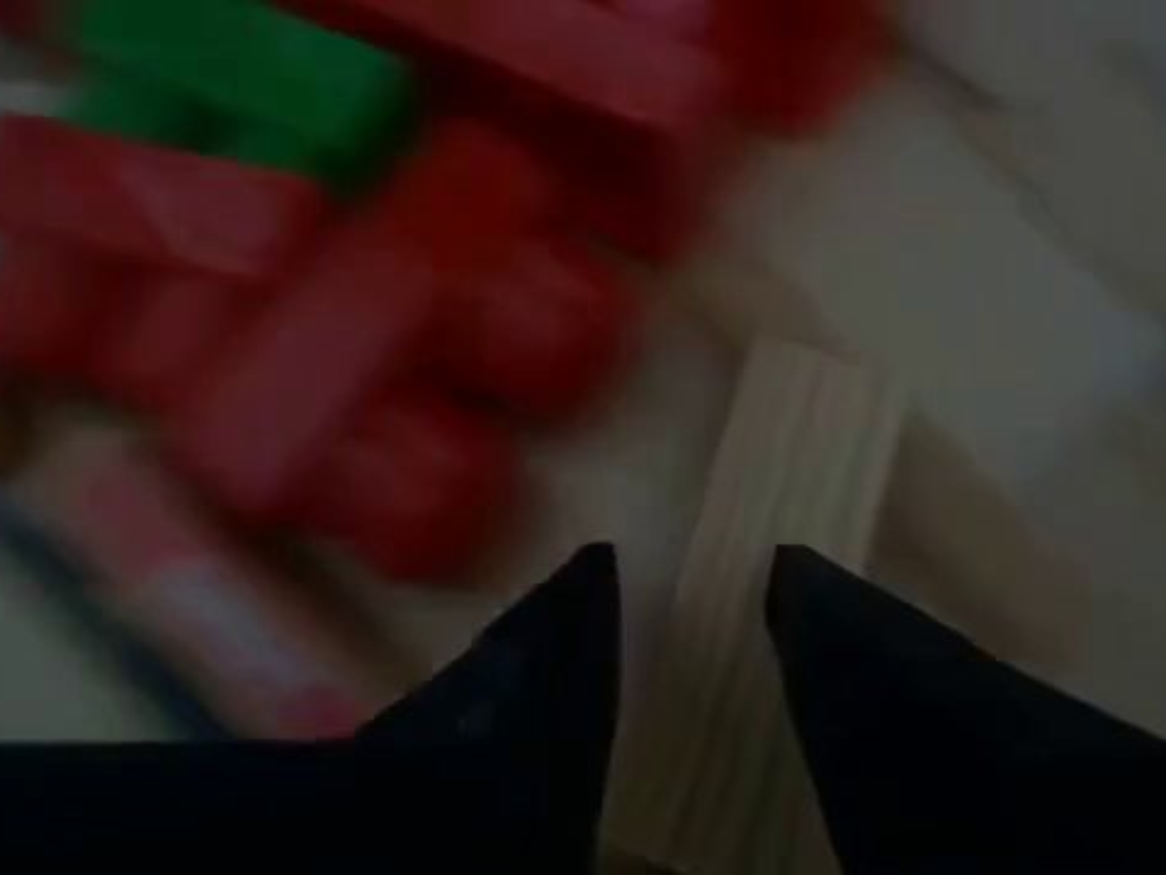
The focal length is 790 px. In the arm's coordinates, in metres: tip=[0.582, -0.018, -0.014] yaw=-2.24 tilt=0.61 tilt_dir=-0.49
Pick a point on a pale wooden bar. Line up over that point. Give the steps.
Pale wooden bar: at (783, 463)
Spot straight below the gripper: (706, 575)
Offset right in the image ≈ 0.010 m
Offset up in the image ≈ 0.014 m
Image right, in the arm's axes = (cos(yaw), sin(yaw)) = (cos(-2.24), sin(-2.24)) = (-0.620, -0.784)
Image up, in the arm's axes = (-sin(yaw), cos(yaw)) = (0.784, -0.620)
Move = offset right × image right + offset up × image up = 0.010 × (-0.620, -0.784) + 0.014 × (0.784, -0.620) = (0.005, -0.017) m
Goal = tip + move = (0.582, -0.018) + (0.005, -0.017) = (0.587, -0.035) m
Distance to move = √(0.005² + (-0.017)²) = 0.018 m
Lined up to begin with (within 0.02 m)? 0.018 < 0.02, so yes
